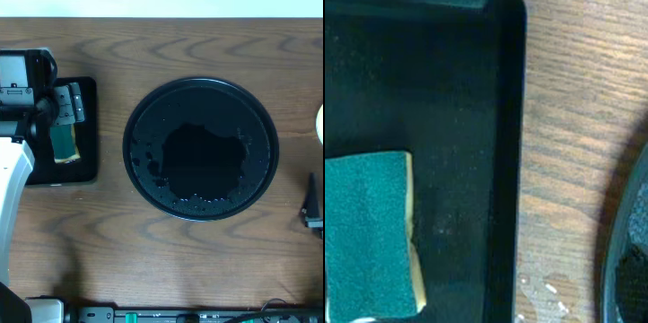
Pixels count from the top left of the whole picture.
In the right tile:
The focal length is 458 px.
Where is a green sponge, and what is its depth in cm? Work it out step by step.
Pixel: (367, 235)
Edges: (361, 153), (376, 321)
Span in pixels = √((376 - 361)² + (321 - 153)²) = 169 px
Actual span ≈ 8.9 cm
Depth = focal length × actual span / span in pixels = 458 × 8.9 / 169 = 24.1 cm
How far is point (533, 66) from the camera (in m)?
0.31
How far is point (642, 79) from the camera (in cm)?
31.4
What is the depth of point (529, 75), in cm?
31.1
